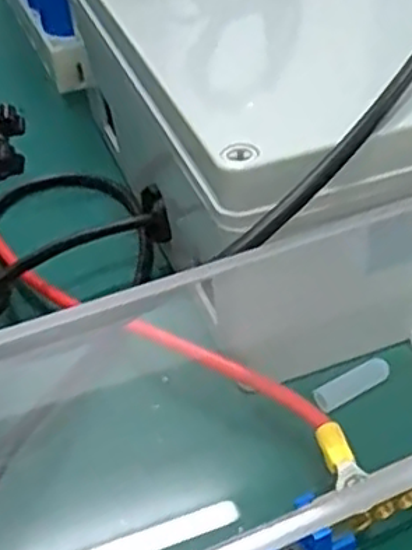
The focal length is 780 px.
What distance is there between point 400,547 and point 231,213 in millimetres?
116

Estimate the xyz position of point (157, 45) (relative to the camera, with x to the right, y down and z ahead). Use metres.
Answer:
(-0.027, -0.130, 0.458)

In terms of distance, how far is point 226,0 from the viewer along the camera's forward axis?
44.5 cm

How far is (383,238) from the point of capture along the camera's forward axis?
258 millimetres

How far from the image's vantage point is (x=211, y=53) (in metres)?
0.473

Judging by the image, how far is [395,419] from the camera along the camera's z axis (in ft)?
1.001

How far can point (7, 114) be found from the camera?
276 mm

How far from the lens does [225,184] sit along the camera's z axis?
0.232 meters

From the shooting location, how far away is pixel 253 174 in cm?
23.0

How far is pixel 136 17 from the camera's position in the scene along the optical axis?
1.426 ft

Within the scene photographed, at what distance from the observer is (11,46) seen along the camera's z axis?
597 millimetres

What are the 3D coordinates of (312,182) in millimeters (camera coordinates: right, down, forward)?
(30, -26, 221)

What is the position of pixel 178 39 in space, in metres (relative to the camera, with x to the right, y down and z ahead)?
(-0.015, -0.134, 0.458)

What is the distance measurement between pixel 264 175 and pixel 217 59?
265mm
